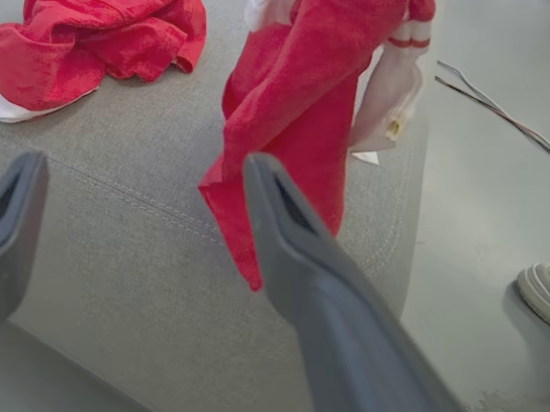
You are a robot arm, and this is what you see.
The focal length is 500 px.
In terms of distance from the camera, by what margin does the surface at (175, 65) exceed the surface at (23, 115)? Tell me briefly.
by 9.5 centimetres
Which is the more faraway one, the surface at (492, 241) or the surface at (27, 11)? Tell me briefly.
The surface at (492, 241), I'd say.
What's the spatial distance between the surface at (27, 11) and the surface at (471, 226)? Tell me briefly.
Straight line: 86.3 centimetres.
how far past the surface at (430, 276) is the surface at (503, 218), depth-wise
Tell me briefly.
My estimate is 17.7 centimetres.
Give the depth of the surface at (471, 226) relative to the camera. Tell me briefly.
Somewhere near 102.0 centimetres.
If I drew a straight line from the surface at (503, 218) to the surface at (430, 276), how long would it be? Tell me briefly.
Just about 26.5 centimetres.
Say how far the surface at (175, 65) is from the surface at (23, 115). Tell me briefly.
Straight line: 15.5 centimetres.
